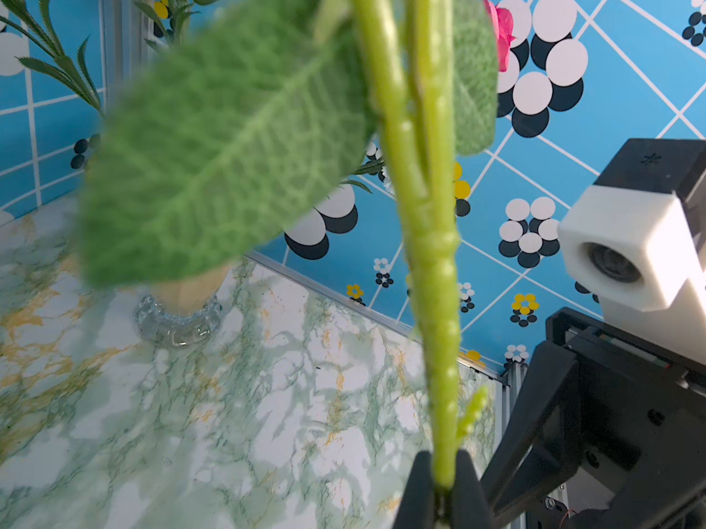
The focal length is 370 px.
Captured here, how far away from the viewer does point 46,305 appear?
509 mm

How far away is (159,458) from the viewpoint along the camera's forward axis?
43.7cm

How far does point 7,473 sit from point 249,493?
0.197m

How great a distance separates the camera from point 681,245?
92 millimetres

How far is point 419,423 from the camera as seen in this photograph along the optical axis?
547mm

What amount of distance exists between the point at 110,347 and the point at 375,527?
0.362 m

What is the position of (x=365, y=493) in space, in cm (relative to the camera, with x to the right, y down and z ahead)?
(2.0, 26.1, 46.4)

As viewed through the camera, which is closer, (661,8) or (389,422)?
(661,8)

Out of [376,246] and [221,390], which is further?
[376,246]

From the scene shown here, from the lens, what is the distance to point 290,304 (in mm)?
616

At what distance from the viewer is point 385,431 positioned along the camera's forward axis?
1.719 feet

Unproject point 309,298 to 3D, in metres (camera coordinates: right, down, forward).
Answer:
(-0.063, 0.050, 0.637)

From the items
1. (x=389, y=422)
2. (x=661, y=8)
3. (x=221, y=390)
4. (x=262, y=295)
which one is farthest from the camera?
(x=262, y=295)

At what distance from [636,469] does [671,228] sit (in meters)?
0.078

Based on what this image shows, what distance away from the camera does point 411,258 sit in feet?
0.208

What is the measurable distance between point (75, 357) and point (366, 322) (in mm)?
358

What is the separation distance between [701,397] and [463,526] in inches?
4.45

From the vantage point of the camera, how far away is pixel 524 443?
0.464 ft

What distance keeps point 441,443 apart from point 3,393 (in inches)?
19.93

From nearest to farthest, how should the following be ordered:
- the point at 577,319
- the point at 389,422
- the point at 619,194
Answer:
1. the point at 619,194
2. the point at 577,319
3. the point at 389,422

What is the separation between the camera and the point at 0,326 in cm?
48.1

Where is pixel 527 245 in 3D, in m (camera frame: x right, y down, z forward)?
(0.277, -0.029, 0.543)

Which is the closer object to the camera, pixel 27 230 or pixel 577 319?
pixel 577 319
